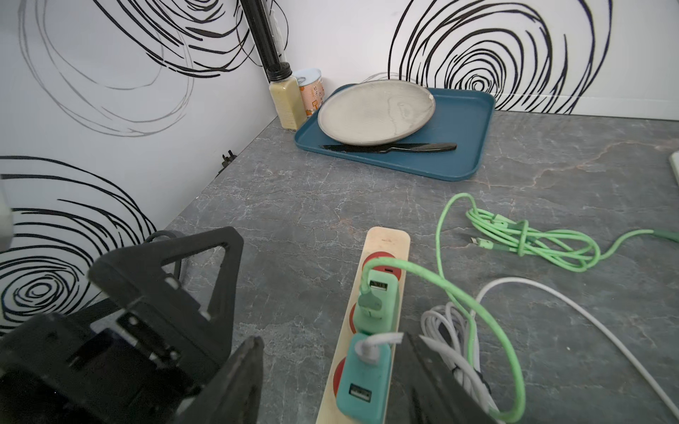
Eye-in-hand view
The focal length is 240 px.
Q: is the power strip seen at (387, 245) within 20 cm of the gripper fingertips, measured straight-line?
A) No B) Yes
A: B) Yes
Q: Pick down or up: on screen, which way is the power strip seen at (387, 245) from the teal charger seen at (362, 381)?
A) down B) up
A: B) up
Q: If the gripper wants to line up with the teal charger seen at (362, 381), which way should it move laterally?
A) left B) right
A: B) right
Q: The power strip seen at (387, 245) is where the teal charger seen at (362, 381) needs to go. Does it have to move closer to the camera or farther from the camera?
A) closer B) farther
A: B) farther
